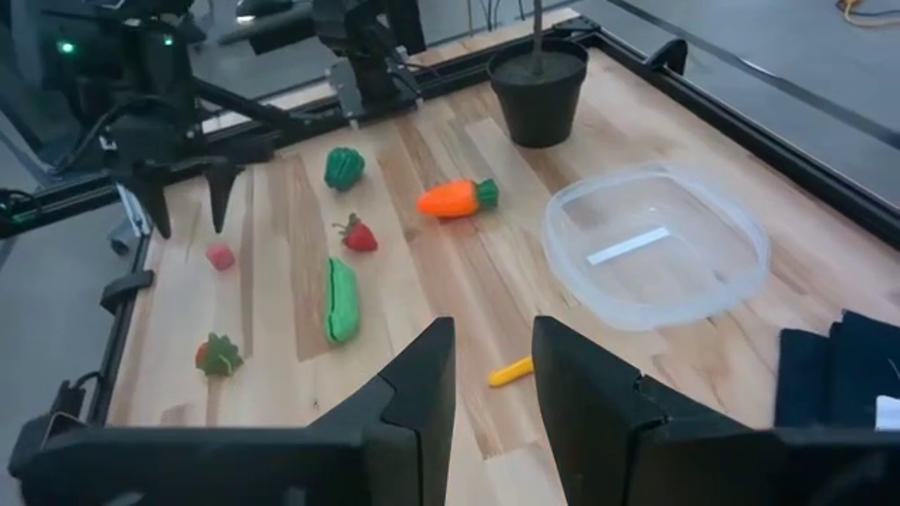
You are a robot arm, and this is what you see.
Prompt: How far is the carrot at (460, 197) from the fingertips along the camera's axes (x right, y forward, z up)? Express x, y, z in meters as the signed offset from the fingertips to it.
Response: (0.000, 0.395, 0.083)

